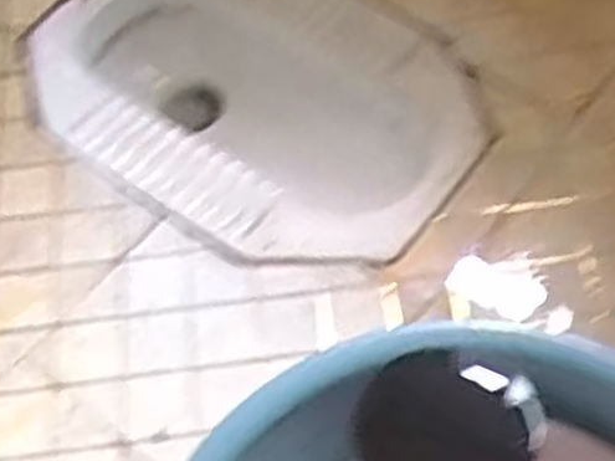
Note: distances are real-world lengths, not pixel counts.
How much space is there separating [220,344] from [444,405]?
339 millimetres

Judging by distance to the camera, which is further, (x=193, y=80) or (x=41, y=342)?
(x=193, y=80)

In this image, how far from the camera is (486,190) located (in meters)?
1.04

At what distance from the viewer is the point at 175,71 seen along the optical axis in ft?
4.14

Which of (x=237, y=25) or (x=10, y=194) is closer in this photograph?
(x=10, y=194)

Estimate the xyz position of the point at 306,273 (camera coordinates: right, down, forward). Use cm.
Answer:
(-0.1, 4.8, 98.8)

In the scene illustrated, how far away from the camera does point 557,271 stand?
0.96 meters

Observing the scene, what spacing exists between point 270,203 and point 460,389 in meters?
0.45

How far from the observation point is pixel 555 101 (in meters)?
1.09

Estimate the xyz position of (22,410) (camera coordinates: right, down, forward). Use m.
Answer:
(-0.289, 0.184, 0.929)

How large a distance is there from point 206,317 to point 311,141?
0.31m

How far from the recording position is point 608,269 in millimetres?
967

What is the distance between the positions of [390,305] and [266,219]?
0.19 m

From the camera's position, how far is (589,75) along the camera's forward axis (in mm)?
1117

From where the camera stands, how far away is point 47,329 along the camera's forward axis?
97.7cm

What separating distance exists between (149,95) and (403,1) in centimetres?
35.9

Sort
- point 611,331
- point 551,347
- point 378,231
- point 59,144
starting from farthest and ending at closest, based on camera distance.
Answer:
point 59,144 → point 378,231 → point 611,331 → point 551,347

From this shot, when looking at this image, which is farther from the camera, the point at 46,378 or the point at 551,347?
the point at 46,378

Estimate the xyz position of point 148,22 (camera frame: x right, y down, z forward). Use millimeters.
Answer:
(-206, -269, 1238)

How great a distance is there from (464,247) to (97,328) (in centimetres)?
40.2

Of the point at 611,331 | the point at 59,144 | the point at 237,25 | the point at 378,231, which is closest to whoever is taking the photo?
the point at 611,331

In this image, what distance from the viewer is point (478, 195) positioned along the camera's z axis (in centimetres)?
103.1

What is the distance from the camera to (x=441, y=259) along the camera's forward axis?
97.5 centimetres
